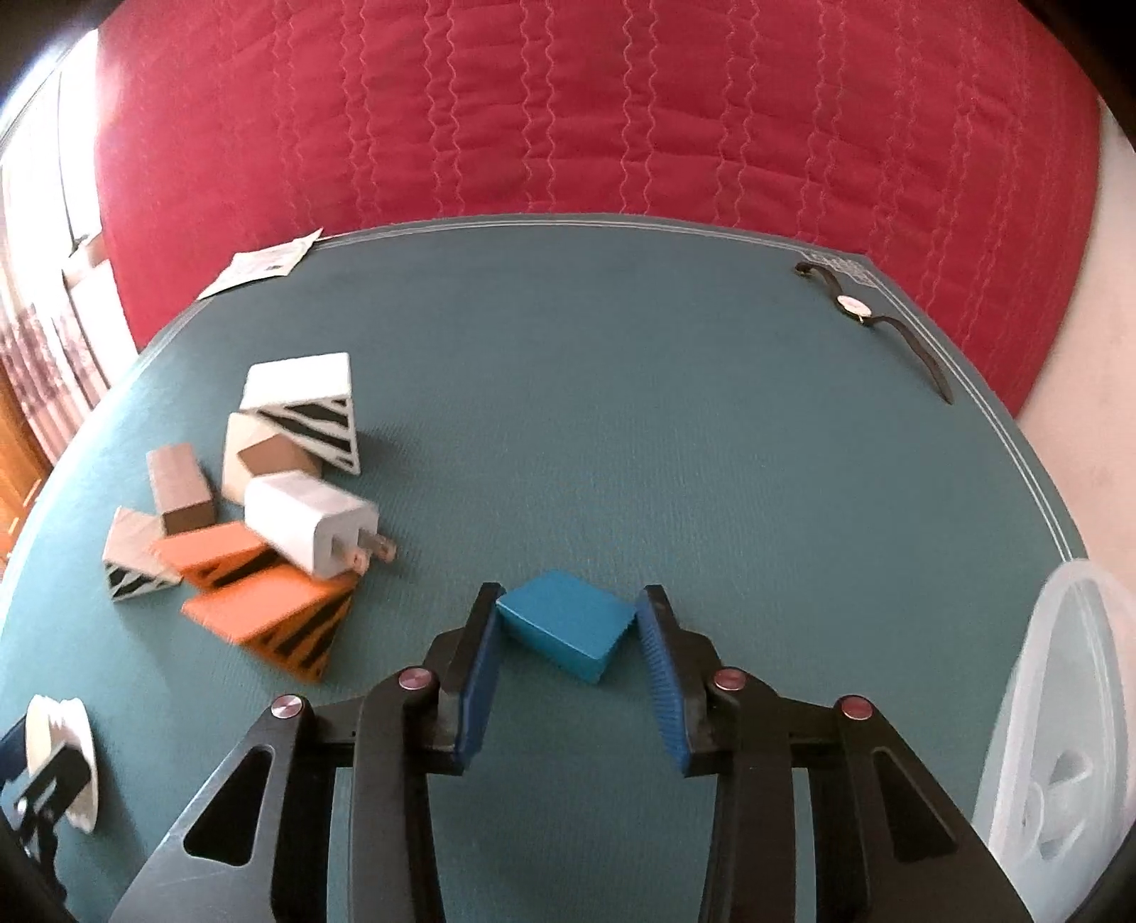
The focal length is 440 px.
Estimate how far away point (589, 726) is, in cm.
10.9
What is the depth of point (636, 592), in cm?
13.6
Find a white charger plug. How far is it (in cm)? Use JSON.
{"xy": [313, 522], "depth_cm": 11.4}
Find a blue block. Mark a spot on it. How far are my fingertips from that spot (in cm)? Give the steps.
Where the fingertips would meet: at (572, 604), depth ≈ 12.9 cm
Blue block: at (566, 625), depth ≈ 10.9 cm
Ahead = object depth - fingertip depth = 10.9 - 12.9 = -2.0 cm
Right of the fingertips ≈ -0.2 cm
Down from the fingertips ≈ 0.0 cm
Distance = sqrt(ahead^2 + right^2 + down^2) = sqrt((-2.0)^2 + (-0.2)^2 + 0.0^2) = 2.0 cm
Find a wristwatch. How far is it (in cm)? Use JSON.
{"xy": [874, 320], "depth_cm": 25.4}
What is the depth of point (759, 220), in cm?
38.0
